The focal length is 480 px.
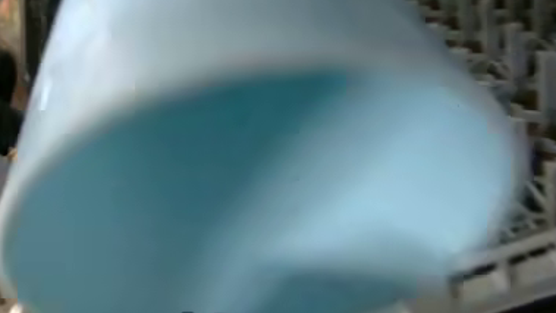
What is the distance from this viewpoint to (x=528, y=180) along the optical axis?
47.1 centimetres

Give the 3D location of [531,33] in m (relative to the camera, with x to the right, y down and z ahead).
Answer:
(0.278, -0.137, 0.580)

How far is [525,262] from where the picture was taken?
372mm

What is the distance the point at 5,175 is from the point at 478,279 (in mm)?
377

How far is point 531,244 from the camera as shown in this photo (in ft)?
1.129

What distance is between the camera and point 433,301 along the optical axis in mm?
368

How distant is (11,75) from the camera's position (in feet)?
5.082

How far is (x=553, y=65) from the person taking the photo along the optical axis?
48.2 centimetres

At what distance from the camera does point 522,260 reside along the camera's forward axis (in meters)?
0.374

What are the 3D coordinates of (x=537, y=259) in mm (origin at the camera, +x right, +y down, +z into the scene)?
(183, 74, 371)

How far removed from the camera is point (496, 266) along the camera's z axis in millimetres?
373

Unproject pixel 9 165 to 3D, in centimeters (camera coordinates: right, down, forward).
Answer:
(-22.5, 0.7, 37.0)

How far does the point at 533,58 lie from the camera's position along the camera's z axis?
554 mm

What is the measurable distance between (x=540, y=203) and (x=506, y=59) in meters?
0.184
